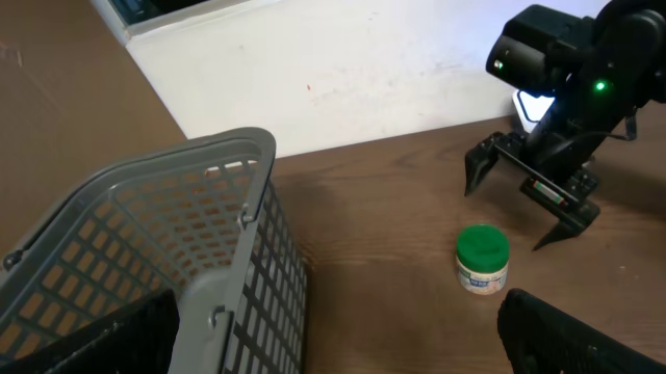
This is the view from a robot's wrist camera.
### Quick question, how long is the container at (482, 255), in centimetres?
It measures roughly 9.9 centimetres.

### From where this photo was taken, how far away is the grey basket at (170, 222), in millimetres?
The grey basket at (170, 222) sits about 527 millimetres away.

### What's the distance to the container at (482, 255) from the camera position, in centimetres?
Around 43.5 centimetres.

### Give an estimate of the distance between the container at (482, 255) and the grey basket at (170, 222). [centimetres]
The distance is about 45.9 centimetres.

